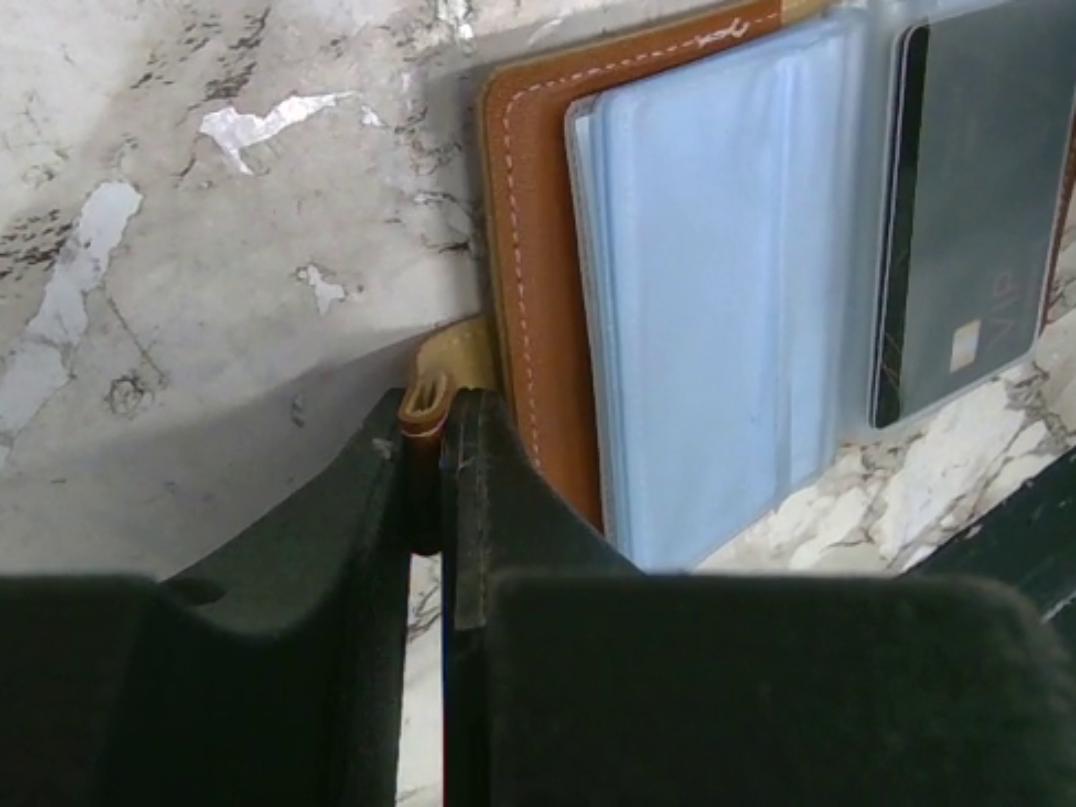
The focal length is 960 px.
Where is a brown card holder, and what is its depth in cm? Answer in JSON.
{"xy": [534, 89], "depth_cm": 13.7}
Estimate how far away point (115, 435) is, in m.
0.13
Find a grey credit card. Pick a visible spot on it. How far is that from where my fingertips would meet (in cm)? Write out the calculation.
Where the fingertips would meet: pixel (436, 409), depth ≈ 14.9 cm
Grey credit card: pixel (991, 62), depth ≈ 17.8 cm
Forward = object depth - fingertip depth = 17.8 - 14.9 = 2.9 cm
Right of the fingertips ≈ 10.2 cm
Down from the fingertips ≈ -6.1 cm
Distance = √(forward² + right² + down²) = √(2.9² + 10.2² + (-6.1)²) = 12.2 cm
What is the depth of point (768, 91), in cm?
15.3
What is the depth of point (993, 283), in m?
0.20
